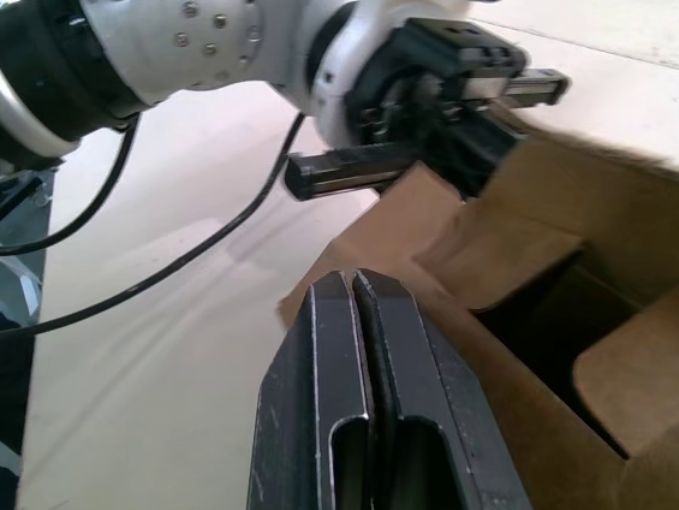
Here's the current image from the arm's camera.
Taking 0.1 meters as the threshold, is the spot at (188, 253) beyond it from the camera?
Yep.
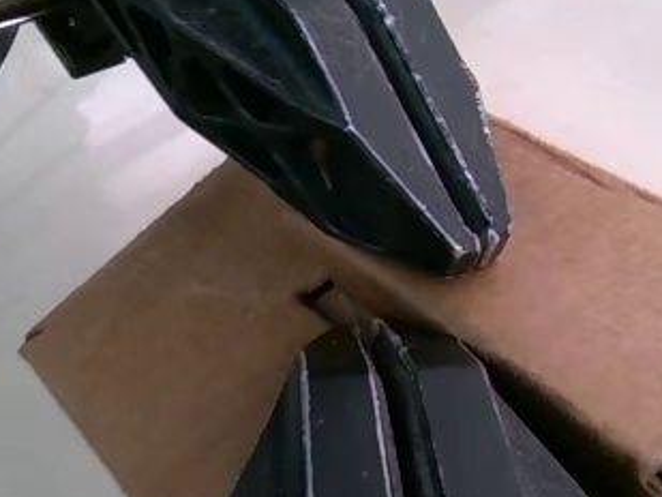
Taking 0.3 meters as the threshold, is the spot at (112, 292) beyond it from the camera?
Nope.
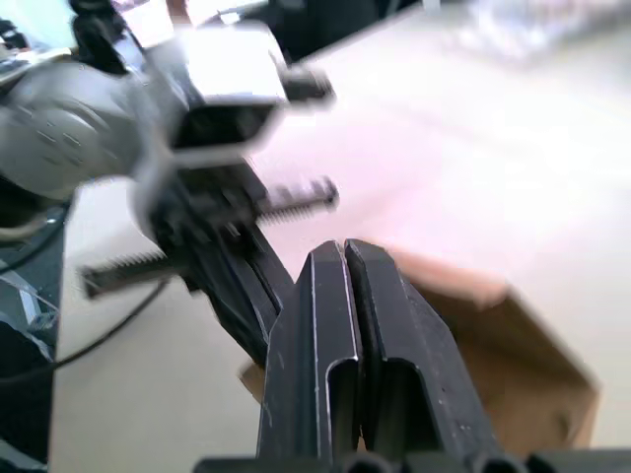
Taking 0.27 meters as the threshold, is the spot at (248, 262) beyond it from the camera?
Nope.
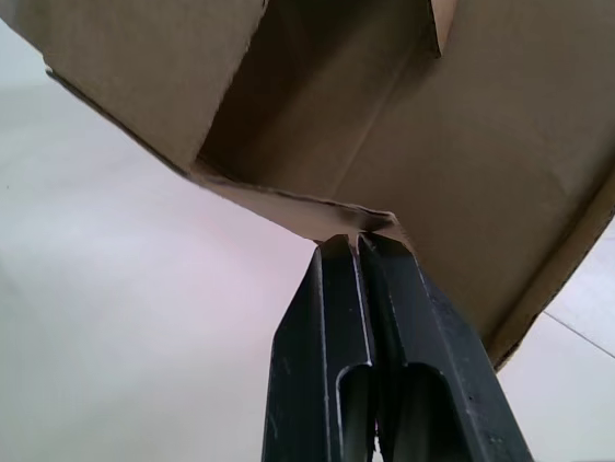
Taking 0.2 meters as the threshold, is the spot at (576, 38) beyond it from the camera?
Nope.
